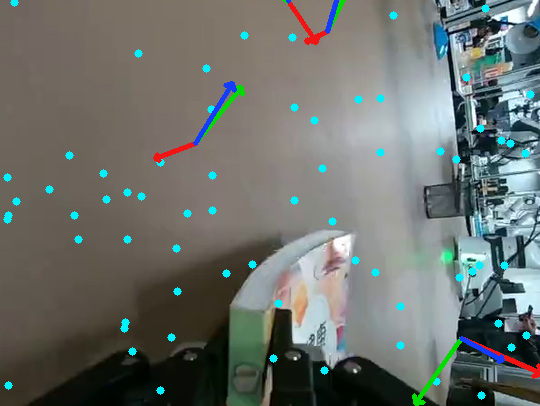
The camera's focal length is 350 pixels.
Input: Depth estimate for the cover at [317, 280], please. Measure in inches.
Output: That's 8.3 in.
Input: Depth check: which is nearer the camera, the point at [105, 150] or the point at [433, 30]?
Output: The point at [105, 150] is the nearer one.
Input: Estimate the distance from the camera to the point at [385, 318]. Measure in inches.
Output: It's about 18.1 in away.
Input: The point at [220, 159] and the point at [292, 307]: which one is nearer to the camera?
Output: Should be the point at [292, 307].
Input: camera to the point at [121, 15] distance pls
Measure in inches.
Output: The depth is 6.5 in.
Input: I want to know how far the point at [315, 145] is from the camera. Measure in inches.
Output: The point at [315, 145] sits about 13.0 in away.
